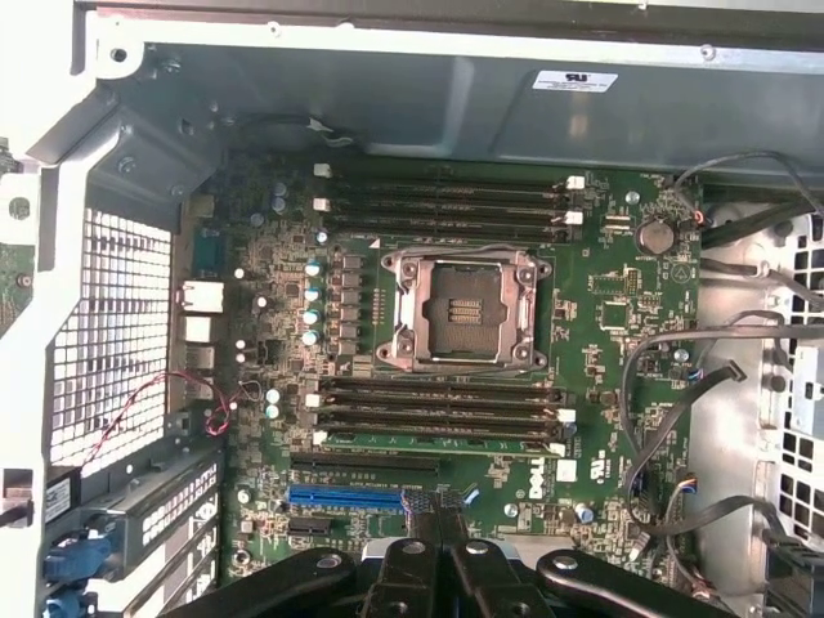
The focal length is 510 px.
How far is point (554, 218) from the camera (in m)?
0.304
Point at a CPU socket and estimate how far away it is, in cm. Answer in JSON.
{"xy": [465, 301], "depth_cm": 30.8}
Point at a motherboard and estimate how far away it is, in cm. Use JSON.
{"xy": [435, 321], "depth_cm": 30.8}
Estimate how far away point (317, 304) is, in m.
0.312
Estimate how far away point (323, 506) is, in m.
0.314
